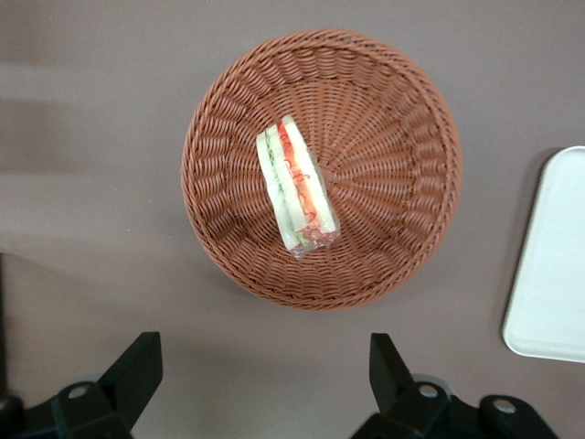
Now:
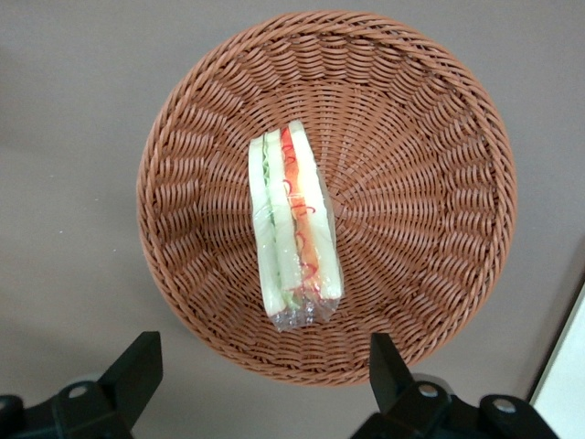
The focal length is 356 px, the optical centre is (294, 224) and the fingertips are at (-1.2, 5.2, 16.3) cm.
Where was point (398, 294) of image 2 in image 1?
[389, 233]
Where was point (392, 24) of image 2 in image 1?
[343, 33]
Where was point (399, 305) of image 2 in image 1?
[390, 241]
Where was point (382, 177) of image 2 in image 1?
[359, 146]
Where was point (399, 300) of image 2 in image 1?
[390, 237]
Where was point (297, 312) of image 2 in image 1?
[307, 245]
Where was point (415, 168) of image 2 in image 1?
[383, 134]
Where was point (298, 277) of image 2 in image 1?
[304, 221]
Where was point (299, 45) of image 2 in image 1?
[279, 60]
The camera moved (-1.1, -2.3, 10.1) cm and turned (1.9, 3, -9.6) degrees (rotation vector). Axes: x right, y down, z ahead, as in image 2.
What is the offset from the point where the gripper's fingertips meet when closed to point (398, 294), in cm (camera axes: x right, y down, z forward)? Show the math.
Same point in image 1: (389, 233)
Lens distortion: small
Without the rotation = (389, 233) rotated by (-1.9, -3, 9.6) degrees = (366, 259)
Disparity in y = 259 - 294 = -35 px
Pixels from centre = 259 - 224 = 35 px
Depth = (focal length · move down - pixels from centre · move ahead) / disparity = (356 · (-2.3) - 35 · 10.1) / (-35) = (-818.8 - 353.5) / (-35) = -1172.3 / (-35) = 33.5 cm
Right of the camera = (x - centre x) · depth / focal length = (398 - 294) · 33.5 / 356 = 9.8 cm
Down from the camera = (y - centre y) · depth / focal length = (294 - 224) · 33.5 / 356 = 6.6 cm
From the fingertips = (right, down, depth) - fingertips = (9.8, 6.6, 33.5) - (-1.2, 5.2, 16.3) = (11.0, 1.4, 17.2) cm
Would the fingertips close on that exact spot? no
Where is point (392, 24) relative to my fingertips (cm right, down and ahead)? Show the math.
Same point in image 1: (343, 33)
Lens distortion: small
Without the rotation = (343, 33) rotated by (-1.9, -3, 9.6) degrees = (353, 58)
Disparity in x = 353 - 392 = -39 px
Pixels from centre = 353 - 294 = 59 px
Depth = (focal length · move right - pixels from centre · move ahead) / disparity = (356 · (-1.1) - 59 · 10.1) / (-39) = (-391.6 - 595.9) / (-39) = -987.5 / (-39) = 25.3 cm
Right of the camera ≈ 7.0 cm
Down from the camera ≈ -14.4 cm
From the fingertips = (right, down, depth) - fingertips = (7.0, -14.4, 25.3) - (-1.2, 5.2, 16.3) = (8.2, -19.6, 9.0) cm
Would the fingertips close on that exact spot? no
